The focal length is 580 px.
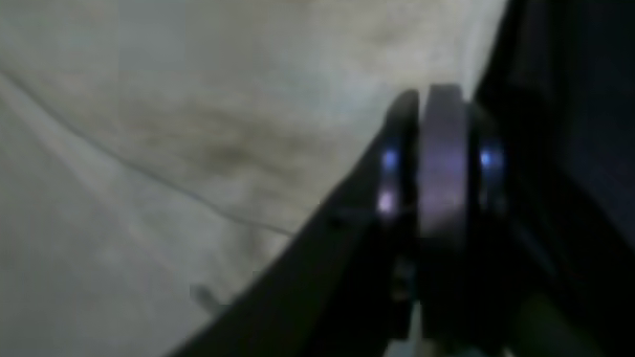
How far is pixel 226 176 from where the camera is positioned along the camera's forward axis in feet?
0.51

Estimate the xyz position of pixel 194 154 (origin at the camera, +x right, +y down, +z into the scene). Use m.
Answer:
(-0.029, -0.006, 0.155)

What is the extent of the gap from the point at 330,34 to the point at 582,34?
0.178 feet

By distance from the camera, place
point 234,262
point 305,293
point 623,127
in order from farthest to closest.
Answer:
point 234,262
point 623,127
point 305,293

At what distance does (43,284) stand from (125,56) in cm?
9.2

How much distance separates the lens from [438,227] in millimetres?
86

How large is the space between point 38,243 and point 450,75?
146 millimetres

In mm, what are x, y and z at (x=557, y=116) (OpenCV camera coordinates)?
(51, -13, 115)

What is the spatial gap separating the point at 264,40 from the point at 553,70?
0.07 metres

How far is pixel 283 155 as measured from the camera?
14.5cm

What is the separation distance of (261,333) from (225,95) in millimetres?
88

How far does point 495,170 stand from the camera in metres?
0.09

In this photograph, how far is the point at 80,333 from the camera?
210 mm

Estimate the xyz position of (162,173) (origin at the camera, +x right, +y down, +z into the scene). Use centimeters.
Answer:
(-3.8, -0.1, 16.3)

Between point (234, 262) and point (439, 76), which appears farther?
point (234, 262)

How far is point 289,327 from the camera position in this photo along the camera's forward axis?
6.7 cm

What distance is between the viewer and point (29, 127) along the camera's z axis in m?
0.18

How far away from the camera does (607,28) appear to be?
104 millimetres

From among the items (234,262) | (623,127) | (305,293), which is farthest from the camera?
(234,262)

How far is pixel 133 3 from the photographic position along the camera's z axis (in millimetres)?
153

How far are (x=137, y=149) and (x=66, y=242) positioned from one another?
0.171 feet

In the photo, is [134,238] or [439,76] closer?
[439,76]

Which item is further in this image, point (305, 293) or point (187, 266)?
point (187, 266)
